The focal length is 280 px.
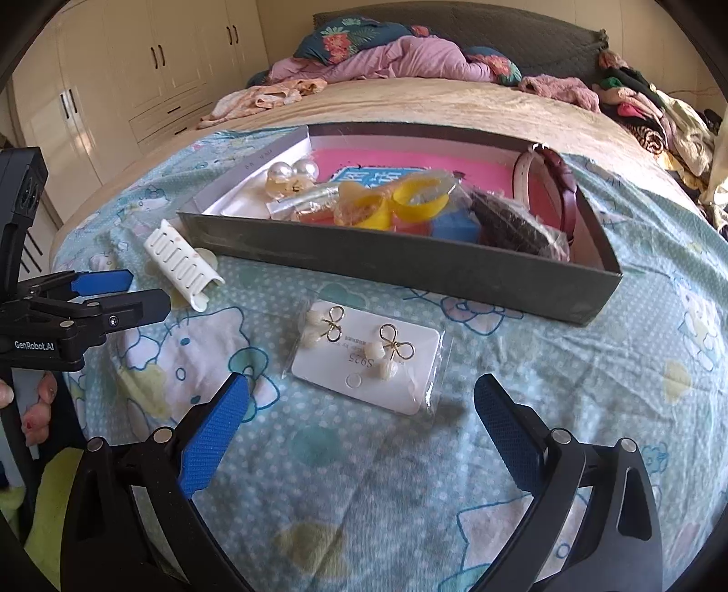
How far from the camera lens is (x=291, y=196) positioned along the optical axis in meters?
0.186

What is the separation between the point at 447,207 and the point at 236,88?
2805mm

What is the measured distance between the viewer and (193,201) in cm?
19.3

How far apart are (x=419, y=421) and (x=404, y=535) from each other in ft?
0.170

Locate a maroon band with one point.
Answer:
(562, 182)

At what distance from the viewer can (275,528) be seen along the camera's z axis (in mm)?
85

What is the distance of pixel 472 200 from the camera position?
0.151 meters

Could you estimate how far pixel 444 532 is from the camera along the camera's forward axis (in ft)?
0.261

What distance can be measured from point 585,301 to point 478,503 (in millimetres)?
113

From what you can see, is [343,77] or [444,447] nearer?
[444,447]

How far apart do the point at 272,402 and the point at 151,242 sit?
0.466ft

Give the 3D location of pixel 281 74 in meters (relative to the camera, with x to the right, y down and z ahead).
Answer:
(-0.397, -1.112, 1.010)

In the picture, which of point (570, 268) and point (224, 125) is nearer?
point (570, 268)

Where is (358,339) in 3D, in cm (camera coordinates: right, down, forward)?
(-0.1, 1.8, 12.6)

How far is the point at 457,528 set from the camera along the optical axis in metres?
0.080

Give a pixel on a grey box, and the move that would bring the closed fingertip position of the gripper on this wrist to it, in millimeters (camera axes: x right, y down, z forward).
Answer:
(410, 262), offset (23, -55, 10)

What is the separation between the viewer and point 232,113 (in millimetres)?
796

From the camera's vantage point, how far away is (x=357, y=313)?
0.132 m

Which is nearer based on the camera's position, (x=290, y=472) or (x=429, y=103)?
(x=290, y=472)
